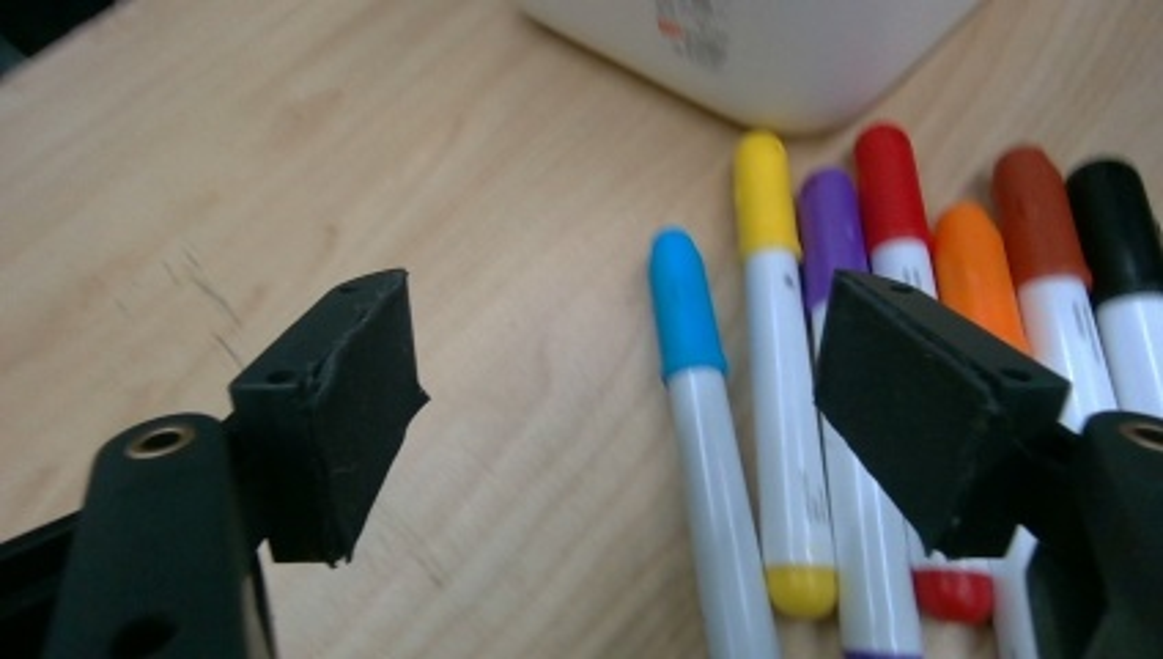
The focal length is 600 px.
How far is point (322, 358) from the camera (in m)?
0.075
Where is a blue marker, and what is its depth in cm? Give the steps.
Location: (709, 413)
Edge pixels: (680, 451), (737, 440)
Size in pixels = sqrt((737 - 680)**2 + (451 - 440)**2) = 58 px
Actual size ~ 1.4 cm
Depth = focal length * actual size / size in pixels = 600 * 1.4 / 58 = 14.5 cm
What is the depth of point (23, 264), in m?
0.239
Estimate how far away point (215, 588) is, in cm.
5.1
